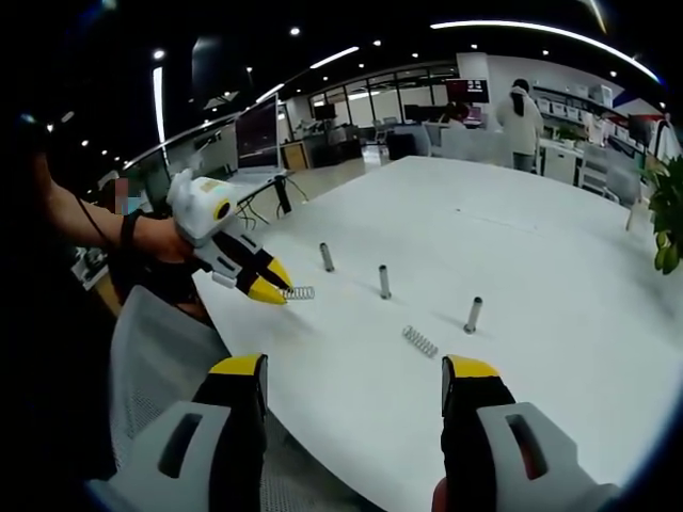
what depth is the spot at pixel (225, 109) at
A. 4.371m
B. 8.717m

A. 4.371m

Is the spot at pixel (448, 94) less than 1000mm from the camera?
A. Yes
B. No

B. No

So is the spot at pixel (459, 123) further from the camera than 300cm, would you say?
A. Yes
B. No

B. No

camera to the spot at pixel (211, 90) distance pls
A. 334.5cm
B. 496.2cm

A. 334.5cm

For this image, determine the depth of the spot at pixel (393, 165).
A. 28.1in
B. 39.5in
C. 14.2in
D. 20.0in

B. 39.5in

